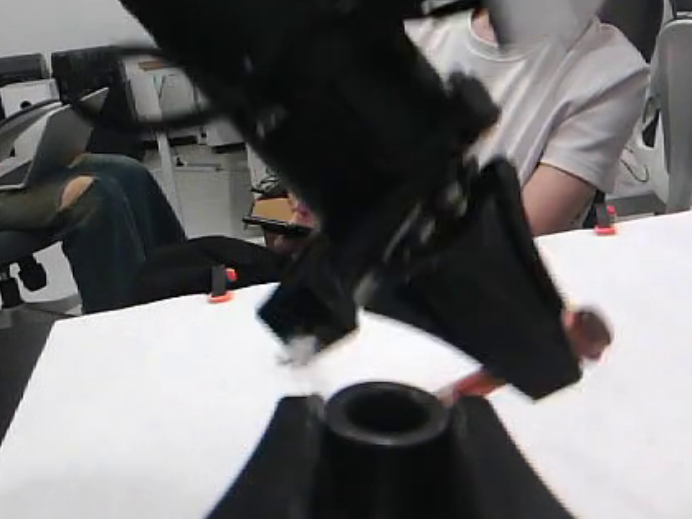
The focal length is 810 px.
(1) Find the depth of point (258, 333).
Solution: Roughly 59.5 centimeters.
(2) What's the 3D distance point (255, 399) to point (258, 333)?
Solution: Roughly 9.8 centimeters.
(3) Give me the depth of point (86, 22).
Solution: Roughly 369.9 centimeters.
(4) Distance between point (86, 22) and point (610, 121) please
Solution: Roughly 324.0 centimeters.
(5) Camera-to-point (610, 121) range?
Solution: Roughly 97.8 centimeters.
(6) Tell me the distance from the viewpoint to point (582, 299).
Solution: Roughly 58.5 centimeters.
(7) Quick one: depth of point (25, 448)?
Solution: Roughly 48.6 centimeters.
